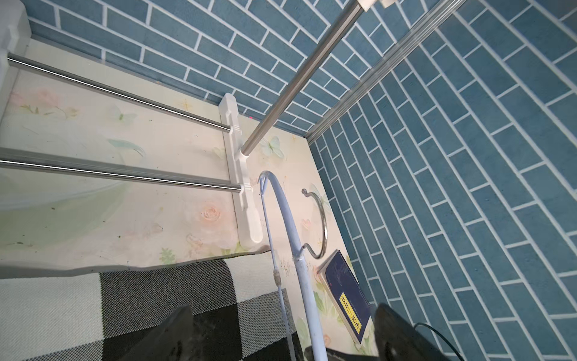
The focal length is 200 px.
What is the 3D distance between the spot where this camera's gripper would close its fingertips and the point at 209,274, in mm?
281

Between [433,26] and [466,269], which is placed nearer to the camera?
[466,269]

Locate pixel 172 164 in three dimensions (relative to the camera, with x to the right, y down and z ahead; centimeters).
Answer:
(-22.1, -5.5, 40.5)

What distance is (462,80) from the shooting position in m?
0.492

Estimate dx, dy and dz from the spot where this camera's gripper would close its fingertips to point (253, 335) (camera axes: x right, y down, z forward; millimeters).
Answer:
(-47, 170, 241)

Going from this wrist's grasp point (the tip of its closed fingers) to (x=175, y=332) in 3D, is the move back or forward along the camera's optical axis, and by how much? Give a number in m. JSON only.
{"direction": "back", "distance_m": 0.018}

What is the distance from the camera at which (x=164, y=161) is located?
39.7 cm

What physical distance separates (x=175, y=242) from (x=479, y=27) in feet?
2.605

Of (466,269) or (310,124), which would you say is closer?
(466,269)

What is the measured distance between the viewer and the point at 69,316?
22.4 cm

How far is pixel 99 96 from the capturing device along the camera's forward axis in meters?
0.370

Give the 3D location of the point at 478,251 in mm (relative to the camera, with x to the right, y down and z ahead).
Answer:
(446, 123, 456)

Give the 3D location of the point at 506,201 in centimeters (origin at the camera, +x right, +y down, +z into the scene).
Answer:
(47.8, 1.5, 42.9)

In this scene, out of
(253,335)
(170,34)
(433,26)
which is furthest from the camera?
(433,26)

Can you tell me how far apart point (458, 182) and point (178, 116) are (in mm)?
663

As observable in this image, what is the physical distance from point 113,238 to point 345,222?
634 millimetres

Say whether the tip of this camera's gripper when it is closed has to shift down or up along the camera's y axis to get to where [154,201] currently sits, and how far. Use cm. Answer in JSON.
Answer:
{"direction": "up", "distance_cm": 3.8}

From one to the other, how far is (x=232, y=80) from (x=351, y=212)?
53.4cm

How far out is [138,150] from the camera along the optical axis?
14.79 inches

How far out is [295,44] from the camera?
50.4 centimetres

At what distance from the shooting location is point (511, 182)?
0.426m

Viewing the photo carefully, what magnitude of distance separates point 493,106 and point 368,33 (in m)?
0.332

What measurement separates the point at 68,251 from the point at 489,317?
0.776m

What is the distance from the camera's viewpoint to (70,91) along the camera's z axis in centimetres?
34.5

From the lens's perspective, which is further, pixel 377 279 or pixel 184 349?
pixel 377 279

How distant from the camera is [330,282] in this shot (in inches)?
20.63

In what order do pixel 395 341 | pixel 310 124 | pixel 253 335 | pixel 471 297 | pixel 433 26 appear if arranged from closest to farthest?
pixel 395 341
pixel 253 335
pixel 471 297
pixel 433 26
pixel 310 124
